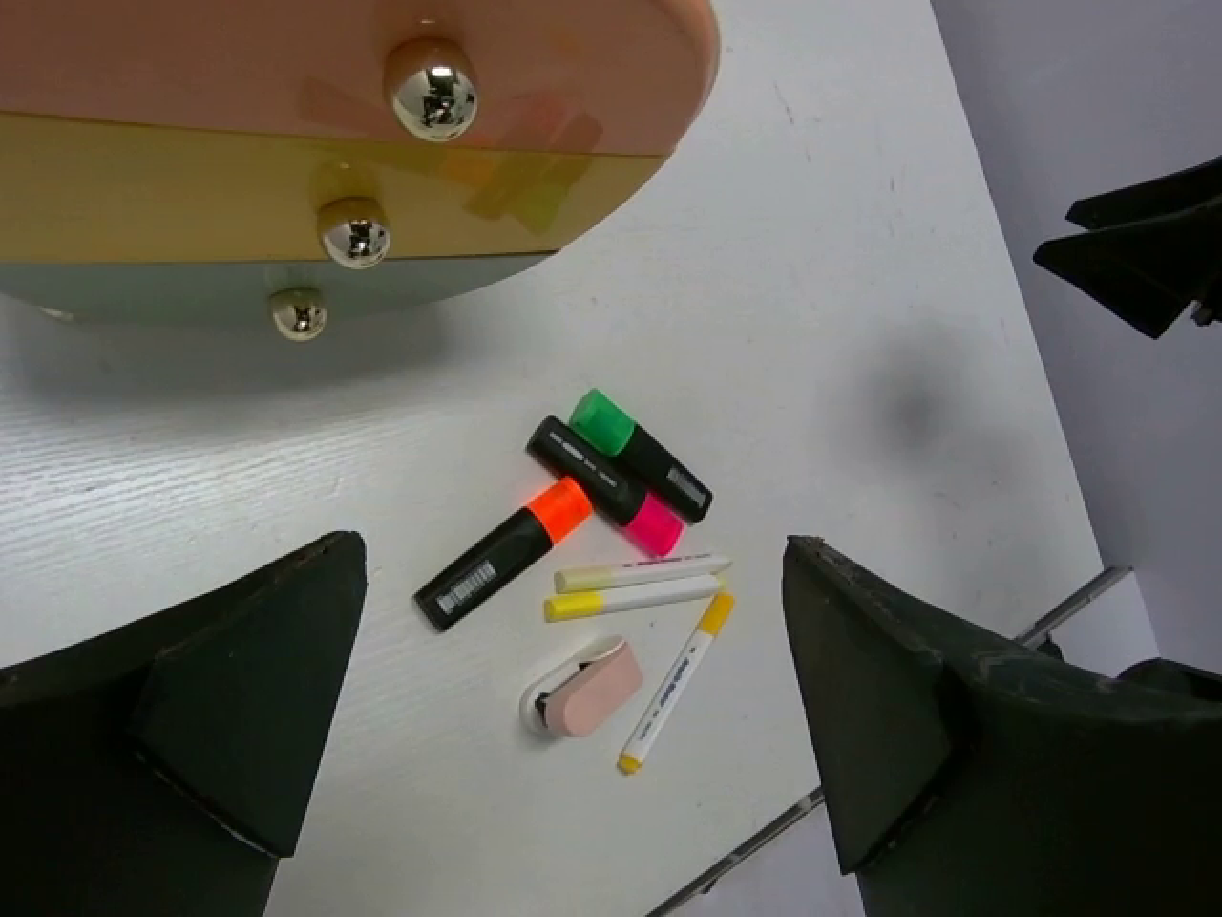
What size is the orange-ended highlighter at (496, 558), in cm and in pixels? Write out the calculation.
True size ≈ 10.7 cm
Edges: (424, 614), (584, 492)
Apparent size = √((584 - 424)² + (614 - 492)²) = 201 px
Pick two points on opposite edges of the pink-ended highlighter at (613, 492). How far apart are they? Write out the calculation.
True size ≈ 10.6 cm
Edges: (539, 429), (674, 544)
Apparent size = √((674 - 539)² + (544 - 429)²) = 177 px
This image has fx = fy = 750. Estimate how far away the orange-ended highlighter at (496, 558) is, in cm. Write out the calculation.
Distance = focal length × true size / apparent size = 750 × 10.7 / 201 = 39.9 cm
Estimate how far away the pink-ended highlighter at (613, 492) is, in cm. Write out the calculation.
Distance = focal length × true size / apparent size = 750 × 10.6 / 177 = 44.9 cm
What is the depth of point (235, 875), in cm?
9.8
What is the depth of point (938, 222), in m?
0.683
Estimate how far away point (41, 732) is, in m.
0.064
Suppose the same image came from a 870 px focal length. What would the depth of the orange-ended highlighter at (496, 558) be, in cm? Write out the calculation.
Distance = focal length × true size / apparent size = 870 × 10.7 / 201 = 46.3 cm
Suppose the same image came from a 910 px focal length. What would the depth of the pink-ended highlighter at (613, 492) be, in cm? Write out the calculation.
Distance = focal length × true size / apparent size = 910 × 10.6 / 177 = 54.5 cm
